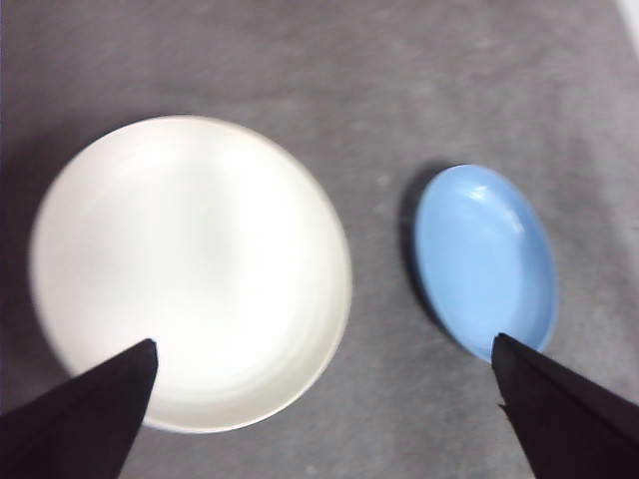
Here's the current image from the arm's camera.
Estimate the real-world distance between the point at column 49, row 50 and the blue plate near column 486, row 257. The distance is about 408 mm.
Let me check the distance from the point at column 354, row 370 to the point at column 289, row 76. They're about 255 mm apart.
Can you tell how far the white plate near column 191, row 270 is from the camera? About 305 mm from the camera.
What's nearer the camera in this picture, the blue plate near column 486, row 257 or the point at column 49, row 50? The point at column 49, row 50 is closer.
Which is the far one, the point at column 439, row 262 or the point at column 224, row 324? The point at column 439, row 262, by depth.
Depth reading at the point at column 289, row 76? Roughly 397 mm from the viewpoint.
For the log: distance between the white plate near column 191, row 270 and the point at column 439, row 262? It comes to 230 mm.
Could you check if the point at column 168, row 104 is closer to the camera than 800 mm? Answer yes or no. yes
